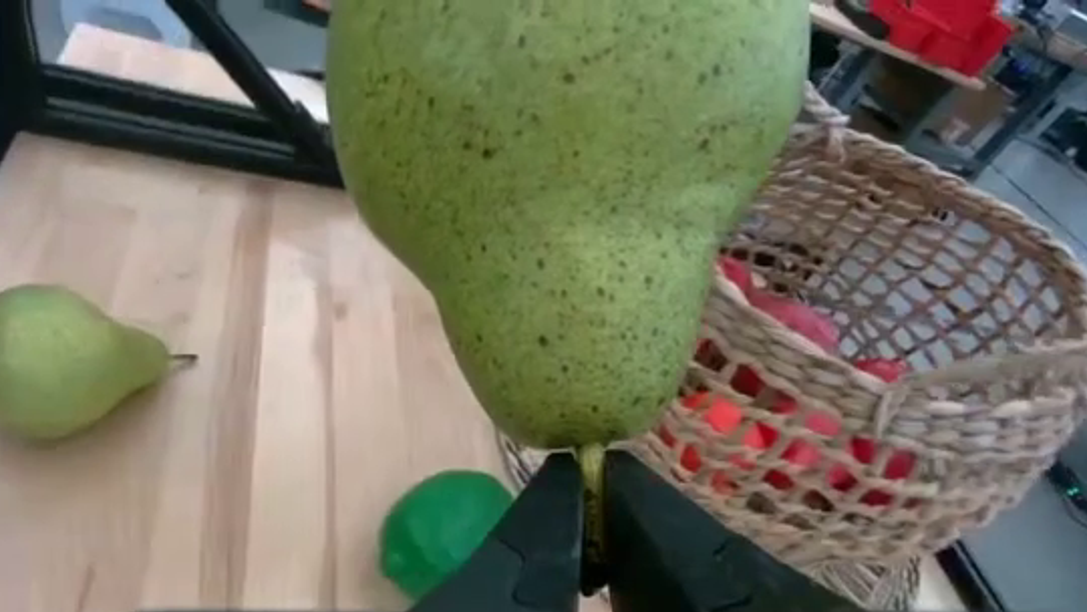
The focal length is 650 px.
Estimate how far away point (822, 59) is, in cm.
291.3
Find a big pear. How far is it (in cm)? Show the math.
Position in the image: (61, 361)
Endpoints: (29, 438), (99, 309)
Size in the image = sqrt((99 - 29)^2 + (438 - 309)^2) = 147 px
True size ≈ 7.3 cm
Depth = focal length * true size / size in the image = 650 * 7.3 / 147 = 32.3 cm
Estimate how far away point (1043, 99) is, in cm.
308.2
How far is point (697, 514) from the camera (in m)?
0.079
